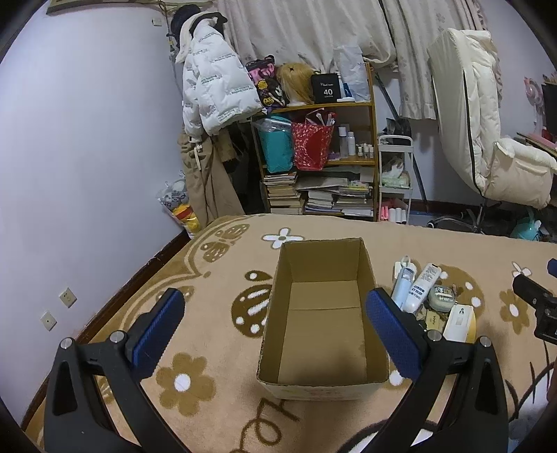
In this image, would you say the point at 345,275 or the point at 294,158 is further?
the point at 294,158

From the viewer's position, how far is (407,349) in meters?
0.06

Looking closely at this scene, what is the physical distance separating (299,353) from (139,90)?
5.005 feet

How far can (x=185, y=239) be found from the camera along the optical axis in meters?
1.41

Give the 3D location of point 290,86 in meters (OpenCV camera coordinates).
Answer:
(0.082, -0.776, 0.994)

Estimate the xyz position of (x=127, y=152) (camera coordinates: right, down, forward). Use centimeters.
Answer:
(-86.2, -44.0, 97.3)

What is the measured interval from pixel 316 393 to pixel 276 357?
0.10 metres

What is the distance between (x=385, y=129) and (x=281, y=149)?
0.67 metres

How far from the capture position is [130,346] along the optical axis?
0.183 ft

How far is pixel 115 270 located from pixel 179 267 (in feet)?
2.58

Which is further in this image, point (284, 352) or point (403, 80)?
point (403, 80)

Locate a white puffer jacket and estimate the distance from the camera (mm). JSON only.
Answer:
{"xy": [212, 91], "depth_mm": 769}

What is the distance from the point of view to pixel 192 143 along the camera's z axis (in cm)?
108.7

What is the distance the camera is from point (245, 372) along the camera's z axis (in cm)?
28.5

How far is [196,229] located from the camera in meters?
1.33

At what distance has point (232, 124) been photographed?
1.20 meters

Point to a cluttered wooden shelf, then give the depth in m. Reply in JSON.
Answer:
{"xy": [324, 153], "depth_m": 1.041}

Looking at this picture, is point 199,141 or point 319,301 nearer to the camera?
point 319,301

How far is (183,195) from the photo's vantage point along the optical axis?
124.6cm
